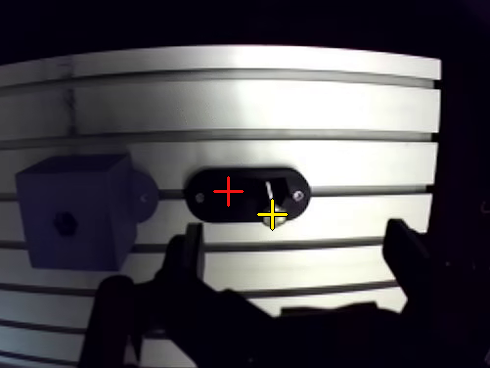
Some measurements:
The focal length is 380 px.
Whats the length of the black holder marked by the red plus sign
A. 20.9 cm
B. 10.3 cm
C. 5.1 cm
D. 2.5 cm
B. 10.3 cm
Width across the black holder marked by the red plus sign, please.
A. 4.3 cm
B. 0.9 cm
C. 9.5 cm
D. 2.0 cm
A. 4.3 cm
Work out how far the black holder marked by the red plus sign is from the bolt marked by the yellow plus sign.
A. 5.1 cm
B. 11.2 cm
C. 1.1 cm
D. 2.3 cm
A. 5.1 cm
